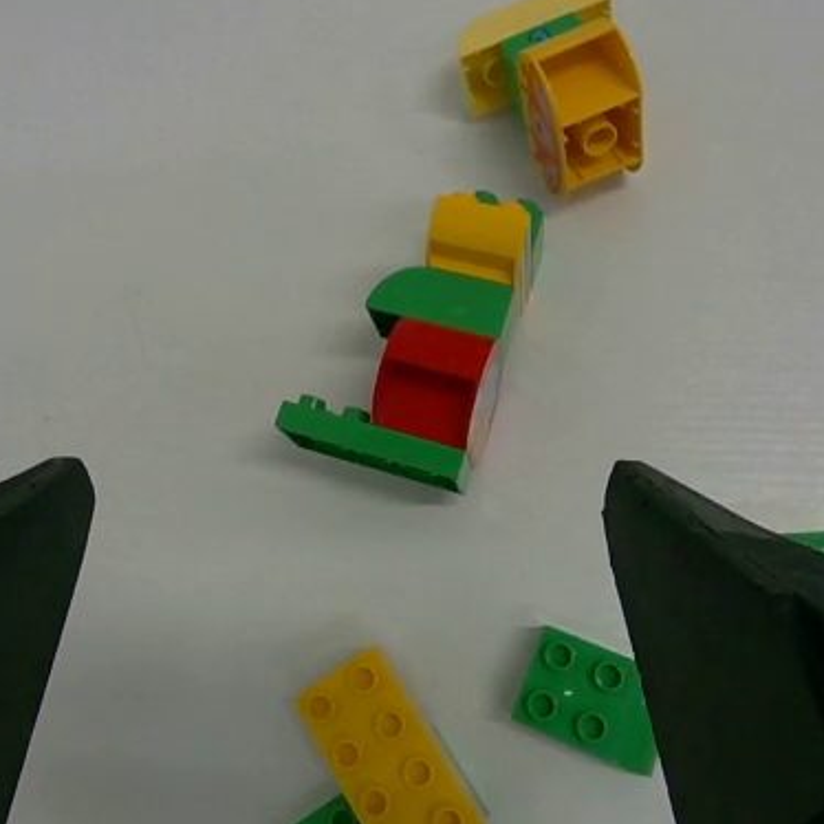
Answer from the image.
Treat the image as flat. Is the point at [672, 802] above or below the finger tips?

Below.

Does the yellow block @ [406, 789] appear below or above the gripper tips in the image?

Below.

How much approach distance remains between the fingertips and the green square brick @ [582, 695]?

Approx. 1.2 centimeters.

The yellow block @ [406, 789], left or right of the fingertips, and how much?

1.5 centimeters to the right.

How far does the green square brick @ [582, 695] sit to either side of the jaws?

7.0 centimeters to the right.

